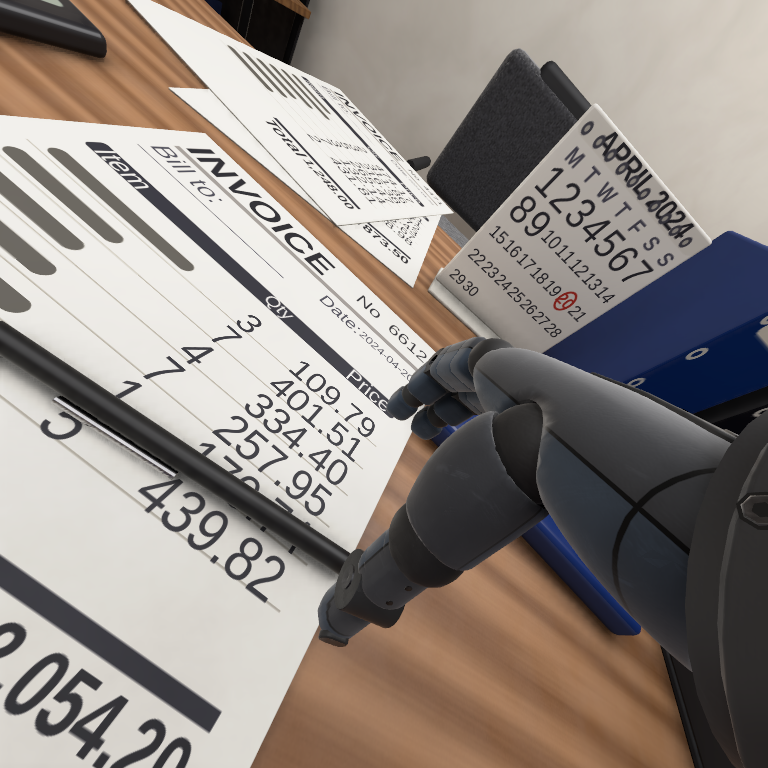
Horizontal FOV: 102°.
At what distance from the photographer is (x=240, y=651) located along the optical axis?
174mm

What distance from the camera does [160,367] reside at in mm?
229

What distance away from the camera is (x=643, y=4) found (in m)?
1.233

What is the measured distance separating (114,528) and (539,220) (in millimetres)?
609

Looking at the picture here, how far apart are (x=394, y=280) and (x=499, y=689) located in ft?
1.655

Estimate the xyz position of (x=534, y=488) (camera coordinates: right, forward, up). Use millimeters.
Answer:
(32, 65, -22)

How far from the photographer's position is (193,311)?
269mm

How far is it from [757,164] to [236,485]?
237.1 centimetres

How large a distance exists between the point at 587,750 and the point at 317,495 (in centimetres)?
32.5

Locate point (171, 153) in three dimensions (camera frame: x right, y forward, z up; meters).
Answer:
(-0.247, 0.360, 0.268)

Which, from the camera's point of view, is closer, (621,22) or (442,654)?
(442,654)

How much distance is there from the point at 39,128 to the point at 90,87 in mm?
125

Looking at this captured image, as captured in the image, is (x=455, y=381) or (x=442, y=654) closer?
(x=455, y=381)

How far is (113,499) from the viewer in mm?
177

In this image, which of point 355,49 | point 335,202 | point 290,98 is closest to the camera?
point 335,202

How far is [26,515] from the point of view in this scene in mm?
155

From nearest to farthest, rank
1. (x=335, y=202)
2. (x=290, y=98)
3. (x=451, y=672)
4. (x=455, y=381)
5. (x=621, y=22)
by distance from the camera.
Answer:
(x=455, y=381) < (x=451, y=672) < (x=335, y=202) < (x=290, y=98) < (x=621, y=22)

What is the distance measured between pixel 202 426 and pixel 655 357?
60.1cm

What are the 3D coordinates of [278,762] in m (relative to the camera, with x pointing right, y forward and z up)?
(-0.055, 0.162, -0.199)

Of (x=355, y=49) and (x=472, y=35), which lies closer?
(x=472, y=35)

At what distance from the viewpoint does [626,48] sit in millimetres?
1309

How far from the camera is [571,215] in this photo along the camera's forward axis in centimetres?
47.2

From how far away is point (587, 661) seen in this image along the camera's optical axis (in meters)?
0.321
